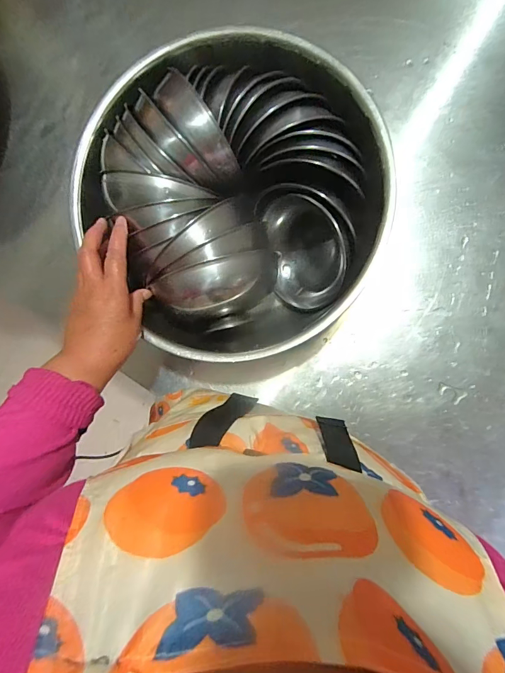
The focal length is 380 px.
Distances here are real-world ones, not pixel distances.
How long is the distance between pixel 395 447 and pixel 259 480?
370 mm

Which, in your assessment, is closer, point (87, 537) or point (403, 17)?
point (87, 537)

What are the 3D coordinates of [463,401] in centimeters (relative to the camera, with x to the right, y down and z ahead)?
(29.2, 9.1, 52.7)

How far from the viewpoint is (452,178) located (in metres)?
0.536

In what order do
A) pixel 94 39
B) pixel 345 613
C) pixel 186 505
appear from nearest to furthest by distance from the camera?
pixel 345 613
pixel 186 505
pixel 94 39

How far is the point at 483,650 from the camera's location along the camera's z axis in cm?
17.9

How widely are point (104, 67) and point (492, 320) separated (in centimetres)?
71.1

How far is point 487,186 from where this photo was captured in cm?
52.6

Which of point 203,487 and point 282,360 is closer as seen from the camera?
point 203,487

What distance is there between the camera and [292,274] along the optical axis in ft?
1.781

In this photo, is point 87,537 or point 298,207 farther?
point 298,207

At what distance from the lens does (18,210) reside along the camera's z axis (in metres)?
0.658

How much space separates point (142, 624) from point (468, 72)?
2.295ft

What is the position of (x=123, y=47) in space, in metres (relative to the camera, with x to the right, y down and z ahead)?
(-0.207, -0.463, 0.630)

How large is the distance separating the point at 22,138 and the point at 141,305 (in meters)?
0.403

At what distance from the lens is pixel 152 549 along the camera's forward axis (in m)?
0.186

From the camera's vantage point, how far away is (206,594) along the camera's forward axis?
0.166 metres

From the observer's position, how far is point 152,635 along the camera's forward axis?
152 mm

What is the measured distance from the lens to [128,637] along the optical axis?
0.152 m

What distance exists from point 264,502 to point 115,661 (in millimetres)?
97

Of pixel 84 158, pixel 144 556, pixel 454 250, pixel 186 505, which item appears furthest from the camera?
pixel 454 250

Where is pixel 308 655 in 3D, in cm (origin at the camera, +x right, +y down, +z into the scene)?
(2.1, 11.8, 14.0)

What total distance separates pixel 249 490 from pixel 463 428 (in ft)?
1.398
